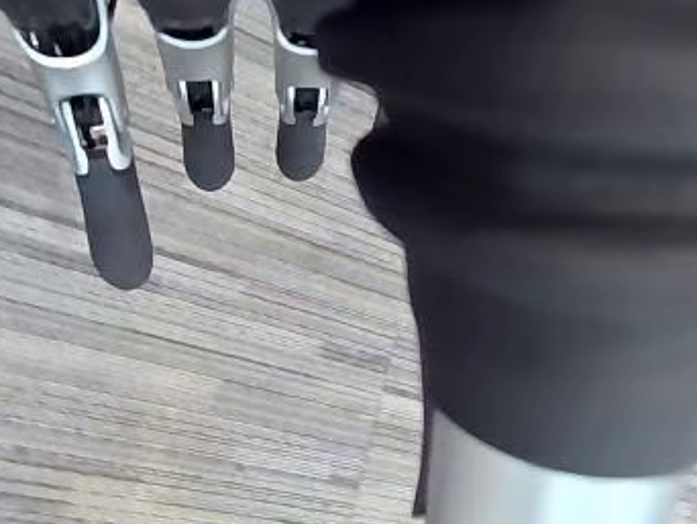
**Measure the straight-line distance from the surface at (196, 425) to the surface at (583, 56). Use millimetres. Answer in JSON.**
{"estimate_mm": 542}

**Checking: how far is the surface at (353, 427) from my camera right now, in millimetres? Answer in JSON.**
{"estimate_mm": 627}

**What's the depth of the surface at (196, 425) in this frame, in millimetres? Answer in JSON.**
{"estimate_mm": 546}

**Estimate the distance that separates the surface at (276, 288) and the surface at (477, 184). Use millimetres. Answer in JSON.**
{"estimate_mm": 523}

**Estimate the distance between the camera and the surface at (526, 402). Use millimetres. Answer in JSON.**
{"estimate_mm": 69}

